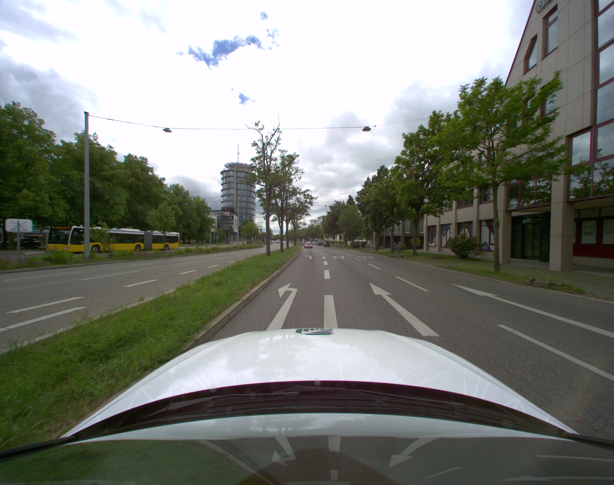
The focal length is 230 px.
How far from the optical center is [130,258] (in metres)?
19.5

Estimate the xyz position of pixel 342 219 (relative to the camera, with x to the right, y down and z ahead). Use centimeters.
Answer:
(679, -461, 5013)

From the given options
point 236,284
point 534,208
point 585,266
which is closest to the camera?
point 236,284

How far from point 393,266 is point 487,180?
636 centimetres

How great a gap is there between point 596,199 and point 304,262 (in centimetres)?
1604

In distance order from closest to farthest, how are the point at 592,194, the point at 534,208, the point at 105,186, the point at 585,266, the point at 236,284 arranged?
the point at 236,284, the point at 592,194, the point at 585,266, the point at 534,208, the point at 105,186

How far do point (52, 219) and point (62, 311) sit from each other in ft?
99.0

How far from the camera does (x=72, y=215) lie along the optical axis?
27.6m

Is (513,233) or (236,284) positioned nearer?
(236,284)

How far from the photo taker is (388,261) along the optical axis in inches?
702

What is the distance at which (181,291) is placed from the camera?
18.2ft

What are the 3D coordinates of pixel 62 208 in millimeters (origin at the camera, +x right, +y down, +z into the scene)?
(-27932, -3589, 25795)

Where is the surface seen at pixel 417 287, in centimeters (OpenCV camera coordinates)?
(343, 148, 742)

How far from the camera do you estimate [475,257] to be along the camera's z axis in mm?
18884

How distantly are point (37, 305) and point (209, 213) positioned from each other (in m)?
67.9

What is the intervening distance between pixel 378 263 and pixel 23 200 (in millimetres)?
32978

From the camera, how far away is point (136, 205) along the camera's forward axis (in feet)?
119

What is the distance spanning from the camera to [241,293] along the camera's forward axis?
5.84 m

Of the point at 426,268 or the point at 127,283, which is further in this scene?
the point at 426,268

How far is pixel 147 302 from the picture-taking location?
484cm

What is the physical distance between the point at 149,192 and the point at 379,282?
41.0 meters

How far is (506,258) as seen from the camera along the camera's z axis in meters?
15.3
